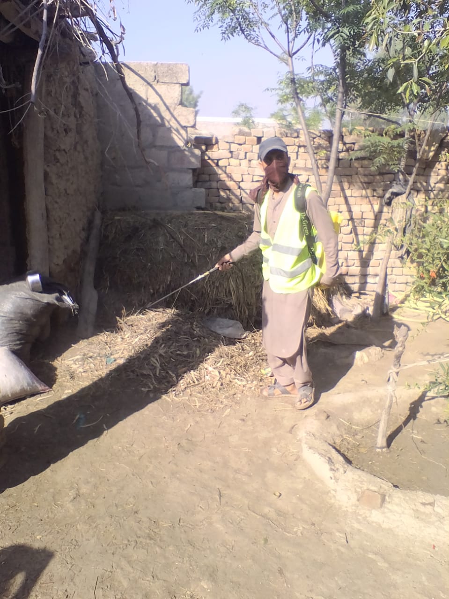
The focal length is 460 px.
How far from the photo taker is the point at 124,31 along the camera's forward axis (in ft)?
10.3

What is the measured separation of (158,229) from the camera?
522cm

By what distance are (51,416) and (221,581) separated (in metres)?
1.87

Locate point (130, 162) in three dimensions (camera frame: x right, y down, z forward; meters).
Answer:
(-1.19, -1.74, 5.85)

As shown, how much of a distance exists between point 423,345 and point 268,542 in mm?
3158

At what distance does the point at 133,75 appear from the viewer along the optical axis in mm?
5668

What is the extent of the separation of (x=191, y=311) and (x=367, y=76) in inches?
136

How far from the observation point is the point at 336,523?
8.36 feet

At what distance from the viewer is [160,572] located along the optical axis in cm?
220

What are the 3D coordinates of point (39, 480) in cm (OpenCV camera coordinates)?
(-112, 109, 279)

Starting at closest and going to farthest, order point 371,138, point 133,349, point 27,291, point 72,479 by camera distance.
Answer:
point 72,479, point 27,291, point 133,349, point 371,138

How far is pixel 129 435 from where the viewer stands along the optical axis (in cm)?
331

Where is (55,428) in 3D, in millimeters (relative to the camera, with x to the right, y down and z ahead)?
(-1215, 930, 3316)

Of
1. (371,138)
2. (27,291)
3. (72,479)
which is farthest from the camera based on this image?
(371,138)

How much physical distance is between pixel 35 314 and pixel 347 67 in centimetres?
449

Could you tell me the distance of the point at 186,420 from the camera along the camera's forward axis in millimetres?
3570

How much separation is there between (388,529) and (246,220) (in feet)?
12.6

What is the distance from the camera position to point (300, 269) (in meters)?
3.46

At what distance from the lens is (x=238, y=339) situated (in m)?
4.84

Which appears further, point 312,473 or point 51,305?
point 51,305

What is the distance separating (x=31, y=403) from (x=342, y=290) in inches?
165

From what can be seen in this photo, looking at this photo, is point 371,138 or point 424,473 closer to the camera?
point 424,473

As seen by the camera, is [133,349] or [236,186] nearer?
[133,349]
